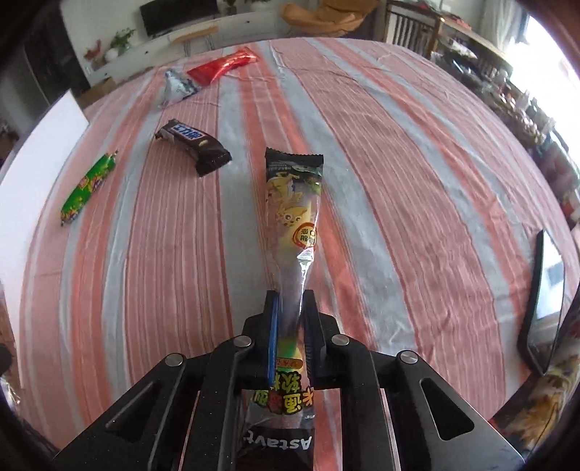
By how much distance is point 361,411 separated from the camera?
0.045 metres

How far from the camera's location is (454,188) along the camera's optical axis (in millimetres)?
158

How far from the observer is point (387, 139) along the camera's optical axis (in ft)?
0.606

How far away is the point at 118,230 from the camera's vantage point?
0.153 metres

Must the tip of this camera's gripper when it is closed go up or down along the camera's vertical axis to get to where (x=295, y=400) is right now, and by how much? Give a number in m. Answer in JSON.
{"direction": "down", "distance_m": 0.037}

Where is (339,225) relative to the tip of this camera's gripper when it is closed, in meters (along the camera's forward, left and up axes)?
(0.017, -0.033, 0.046)

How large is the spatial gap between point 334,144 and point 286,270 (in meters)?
0.128

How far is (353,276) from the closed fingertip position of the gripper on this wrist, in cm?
4.1

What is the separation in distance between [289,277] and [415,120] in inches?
9.35

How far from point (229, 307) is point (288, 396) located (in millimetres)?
63

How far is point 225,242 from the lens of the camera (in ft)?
0.470

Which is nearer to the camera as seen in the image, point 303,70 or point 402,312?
point 402,312

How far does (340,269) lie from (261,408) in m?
0.091

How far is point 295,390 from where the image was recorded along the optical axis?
3.35 inches

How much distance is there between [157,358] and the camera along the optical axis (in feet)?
0.361

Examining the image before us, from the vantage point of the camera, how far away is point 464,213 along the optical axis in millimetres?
147

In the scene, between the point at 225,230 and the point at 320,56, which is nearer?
the point at 225,230

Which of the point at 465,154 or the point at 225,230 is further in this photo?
the point at 465,154

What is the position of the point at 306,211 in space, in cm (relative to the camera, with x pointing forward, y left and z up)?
(12.4, -1.1, 1.6)

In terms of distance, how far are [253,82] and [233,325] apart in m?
0.288

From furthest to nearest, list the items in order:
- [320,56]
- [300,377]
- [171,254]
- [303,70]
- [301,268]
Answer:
1. [320,56]
2. [303,70]
3. [171,254]
4. [301,268]
5. [300,377]

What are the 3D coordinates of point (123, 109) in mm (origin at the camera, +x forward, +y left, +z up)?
(263, 288, 230)

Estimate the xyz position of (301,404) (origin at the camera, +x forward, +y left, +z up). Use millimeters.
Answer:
(83, -7, -76)

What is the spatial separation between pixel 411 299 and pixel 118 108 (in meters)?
0.497

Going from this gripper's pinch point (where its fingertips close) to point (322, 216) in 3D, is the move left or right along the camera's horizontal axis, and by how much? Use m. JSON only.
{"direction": "right", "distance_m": 0.023}

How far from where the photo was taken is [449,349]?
10.4cm

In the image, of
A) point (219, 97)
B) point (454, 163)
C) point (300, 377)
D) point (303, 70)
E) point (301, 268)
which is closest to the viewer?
point (300, 377)
